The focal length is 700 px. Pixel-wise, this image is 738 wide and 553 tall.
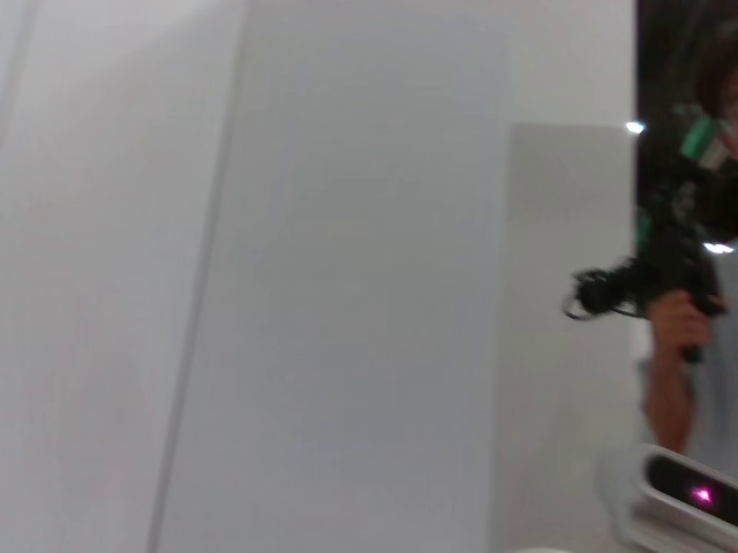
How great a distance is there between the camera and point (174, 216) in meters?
0.830

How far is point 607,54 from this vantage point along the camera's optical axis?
6.614ft

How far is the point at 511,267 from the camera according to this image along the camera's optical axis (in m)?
1.820

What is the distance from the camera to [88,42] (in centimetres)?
64.6

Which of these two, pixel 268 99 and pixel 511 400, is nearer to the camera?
pixel 268 99

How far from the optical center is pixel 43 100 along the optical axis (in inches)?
23.20

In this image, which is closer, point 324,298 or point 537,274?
point 324,298

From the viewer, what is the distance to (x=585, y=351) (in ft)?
5.713

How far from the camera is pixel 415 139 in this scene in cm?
92.2

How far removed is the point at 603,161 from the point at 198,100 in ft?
4.428

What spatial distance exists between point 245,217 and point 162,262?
14.2 centimetres

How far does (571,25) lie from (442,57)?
1280 millimetres

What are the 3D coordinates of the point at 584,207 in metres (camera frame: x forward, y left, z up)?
(1.868, -0.589, 0.190)

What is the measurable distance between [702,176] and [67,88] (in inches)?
42.24

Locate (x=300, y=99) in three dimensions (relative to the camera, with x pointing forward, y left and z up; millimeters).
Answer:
(942, 81, 241)

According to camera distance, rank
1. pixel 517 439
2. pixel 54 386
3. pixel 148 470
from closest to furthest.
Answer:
pixel 54 386
pixel 148 470
pixel 517 439

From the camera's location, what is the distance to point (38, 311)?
1.962 ft

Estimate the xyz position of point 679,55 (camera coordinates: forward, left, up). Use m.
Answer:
(3.781, -1.696, 1.196)

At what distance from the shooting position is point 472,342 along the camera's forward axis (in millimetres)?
856

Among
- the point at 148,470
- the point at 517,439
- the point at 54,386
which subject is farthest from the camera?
the point at 517,439

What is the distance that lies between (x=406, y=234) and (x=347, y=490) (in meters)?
0.320

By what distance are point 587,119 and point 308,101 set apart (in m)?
1.245

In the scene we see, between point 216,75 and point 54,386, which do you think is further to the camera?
point 216,75
